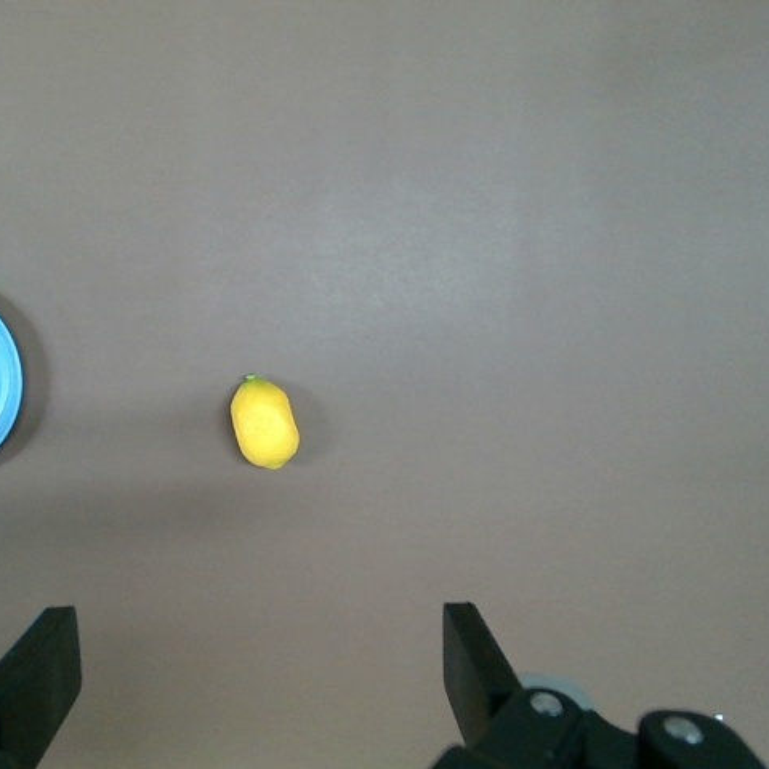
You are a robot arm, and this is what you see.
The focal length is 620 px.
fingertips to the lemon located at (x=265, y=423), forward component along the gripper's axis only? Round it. Around 16 in.
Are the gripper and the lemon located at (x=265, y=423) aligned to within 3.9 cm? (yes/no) Yes.
